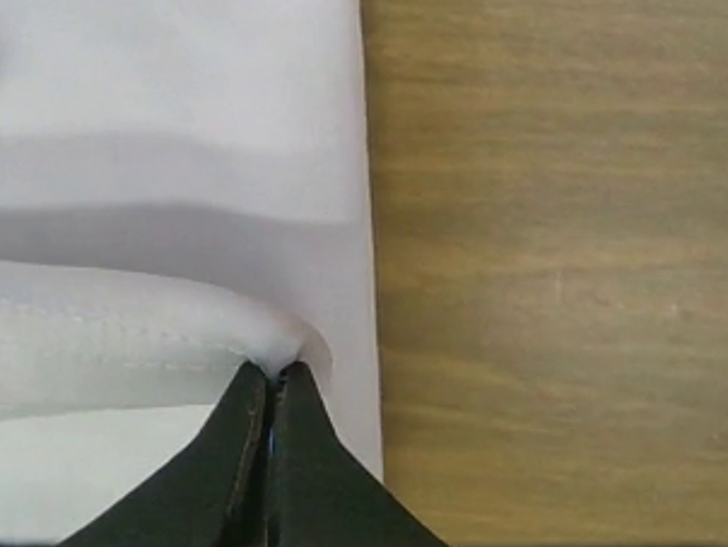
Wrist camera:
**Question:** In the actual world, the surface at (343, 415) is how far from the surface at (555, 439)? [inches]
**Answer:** It's about 1.8 inches.

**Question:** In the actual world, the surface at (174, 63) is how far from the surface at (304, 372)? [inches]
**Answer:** It's about 2.6 inches.

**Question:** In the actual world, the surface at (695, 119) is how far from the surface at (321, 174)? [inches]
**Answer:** It's about 2.7 inches.

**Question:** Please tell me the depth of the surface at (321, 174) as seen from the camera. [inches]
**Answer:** It's 7.0 inches away.

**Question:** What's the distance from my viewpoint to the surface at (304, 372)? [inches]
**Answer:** Close to 5.6 inches.

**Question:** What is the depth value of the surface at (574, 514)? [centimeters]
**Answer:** It's about 21.2 centimeters away.

